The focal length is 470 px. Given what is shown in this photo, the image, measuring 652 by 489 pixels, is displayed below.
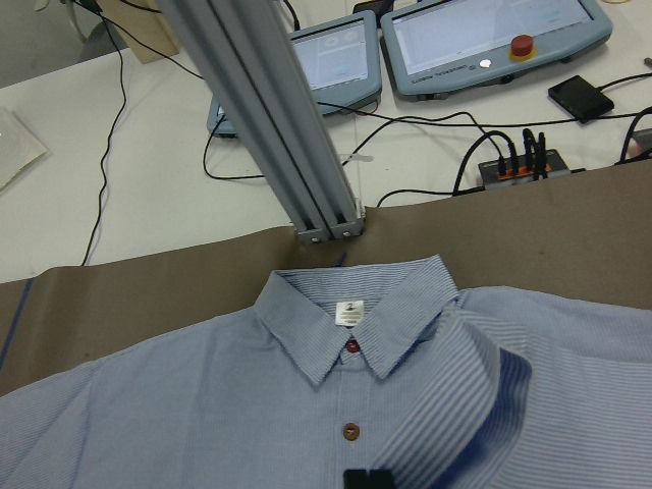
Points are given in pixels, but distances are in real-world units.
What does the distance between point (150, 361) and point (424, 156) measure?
0.429m

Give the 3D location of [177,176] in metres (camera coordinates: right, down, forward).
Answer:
(-0.248, -0.110, 0.782)

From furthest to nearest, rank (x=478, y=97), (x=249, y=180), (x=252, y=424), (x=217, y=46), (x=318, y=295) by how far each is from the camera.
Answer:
(x=249, y=180), (x=478, y=97), (x=318, y=295), (x=252, y=424), (x=217, y=46)

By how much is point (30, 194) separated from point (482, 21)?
845 mm

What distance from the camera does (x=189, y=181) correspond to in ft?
2.516

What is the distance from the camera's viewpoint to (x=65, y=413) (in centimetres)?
46.0

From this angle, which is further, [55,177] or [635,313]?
[55,177]

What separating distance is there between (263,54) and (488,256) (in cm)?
25.7

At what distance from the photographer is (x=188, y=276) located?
0.513 m

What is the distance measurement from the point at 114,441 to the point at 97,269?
0.704 ft

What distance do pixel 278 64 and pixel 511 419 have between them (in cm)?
25.1

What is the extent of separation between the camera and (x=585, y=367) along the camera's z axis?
350mm

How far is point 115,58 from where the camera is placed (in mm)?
1073

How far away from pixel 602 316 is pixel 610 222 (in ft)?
0.295

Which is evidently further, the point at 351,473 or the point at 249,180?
the point at 249,180

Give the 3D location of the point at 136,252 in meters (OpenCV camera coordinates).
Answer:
(-0.290, 0.014, 0.715)

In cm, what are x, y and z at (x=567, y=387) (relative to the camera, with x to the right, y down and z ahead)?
(17.7, 10.7, 34.6)

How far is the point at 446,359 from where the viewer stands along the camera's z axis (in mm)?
202

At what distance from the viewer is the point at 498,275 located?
0.410 m

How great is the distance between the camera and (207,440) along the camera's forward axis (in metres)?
0.404

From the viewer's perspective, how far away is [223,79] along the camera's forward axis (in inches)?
12.61

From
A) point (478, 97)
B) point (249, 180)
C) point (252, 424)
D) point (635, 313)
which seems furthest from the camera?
point (249, 180)
